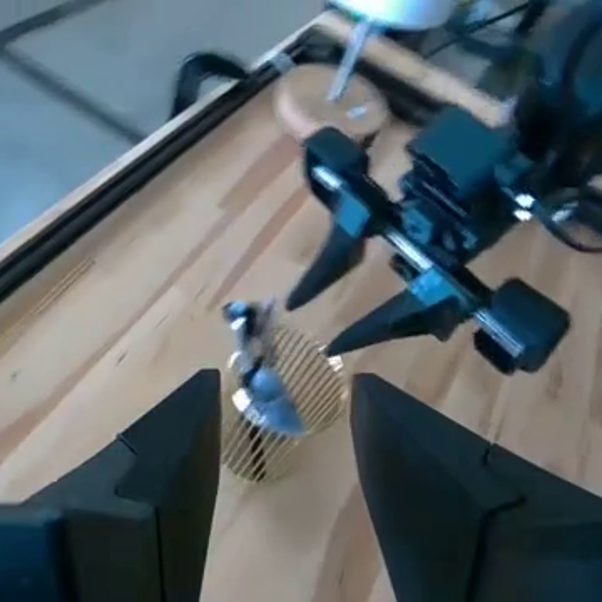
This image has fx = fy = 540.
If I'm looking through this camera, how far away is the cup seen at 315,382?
0.377 m

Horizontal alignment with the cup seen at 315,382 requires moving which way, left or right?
right

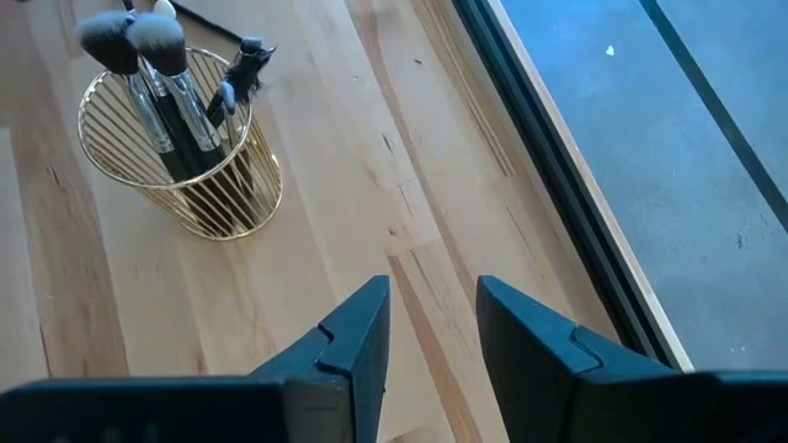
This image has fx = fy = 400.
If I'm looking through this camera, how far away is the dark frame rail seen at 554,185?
0.312 m

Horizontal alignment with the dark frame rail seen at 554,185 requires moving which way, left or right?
right

